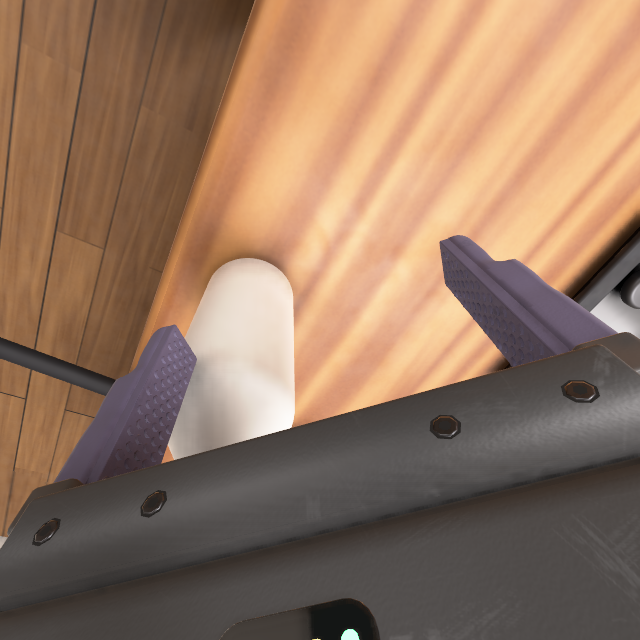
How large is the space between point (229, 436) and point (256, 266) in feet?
0.466

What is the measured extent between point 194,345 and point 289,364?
1.99 inches

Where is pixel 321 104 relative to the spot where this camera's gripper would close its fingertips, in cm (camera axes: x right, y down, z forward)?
(0.5, -12.9, 7.9)

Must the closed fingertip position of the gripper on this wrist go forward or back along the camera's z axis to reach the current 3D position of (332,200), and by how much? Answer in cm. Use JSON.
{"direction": "forward", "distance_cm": 11.1}

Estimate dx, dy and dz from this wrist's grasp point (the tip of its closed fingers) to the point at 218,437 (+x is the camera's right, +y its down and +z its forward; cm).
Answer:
(-3.8, 5.5, 0.0)

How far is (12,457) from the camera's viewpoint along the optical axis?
1.605m

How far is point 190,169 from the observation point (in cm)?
105.4

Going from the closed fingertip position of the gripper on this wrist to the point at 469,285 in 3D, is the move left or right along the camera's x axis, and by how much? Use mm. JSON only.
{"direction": "right", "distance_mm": 53}

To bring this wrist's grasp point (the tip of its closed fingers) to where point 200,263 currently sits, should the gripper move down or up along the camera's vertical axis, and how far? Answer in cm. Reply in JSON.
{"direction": "up", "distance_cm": 3.6}

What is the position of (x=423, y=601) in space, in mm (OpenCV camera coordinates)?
(11, 31, 40)

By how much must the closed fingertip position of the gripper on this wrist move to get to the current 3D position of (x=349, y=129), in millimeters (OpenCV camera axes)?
(23, -118, 88)

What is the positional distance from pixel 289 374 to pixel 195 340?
52mm

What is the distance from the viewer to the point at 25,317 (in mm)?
1260

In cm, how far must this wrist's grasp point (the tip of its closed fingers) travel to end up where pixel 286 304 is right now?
10.0

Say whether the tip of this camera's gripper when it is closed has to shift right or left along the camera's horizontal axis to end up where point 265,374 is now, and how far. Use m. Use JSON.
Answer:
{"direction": "left", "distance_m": 0.022}

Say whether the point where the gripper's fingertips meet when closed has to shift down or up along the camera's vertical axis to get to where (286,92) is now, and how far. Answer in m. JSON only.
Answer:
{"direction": "up", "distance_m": 0.134}

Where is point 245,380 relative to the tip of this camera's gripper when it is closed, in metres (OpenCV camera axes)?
(-0.030, 0.034, 0.014)

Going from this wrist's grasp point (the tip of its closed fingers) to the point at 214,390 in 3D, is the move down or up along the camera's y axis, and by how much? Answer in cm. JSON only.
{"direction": "down", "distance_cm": 3.8}

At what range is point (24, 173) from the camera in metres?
1.030

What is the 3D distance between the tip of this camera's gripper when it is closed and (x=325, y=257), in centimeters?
13.9
